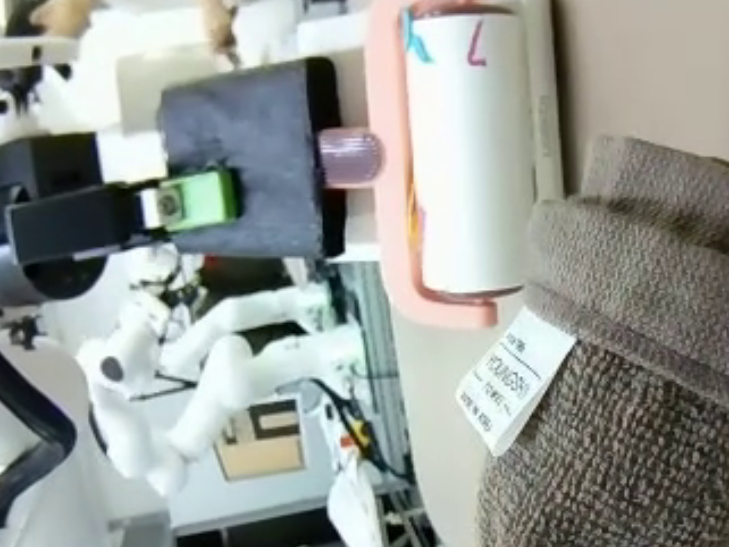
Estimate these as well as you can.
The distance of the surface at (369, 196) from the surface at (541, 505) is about 0.25 metres.
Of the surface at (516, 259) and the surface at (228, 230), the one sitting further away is the surface at (228, 230).
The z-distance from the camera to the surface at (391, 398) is 2.11 metres.
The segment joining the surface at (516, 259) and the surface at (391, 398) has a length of 1.84 metres.
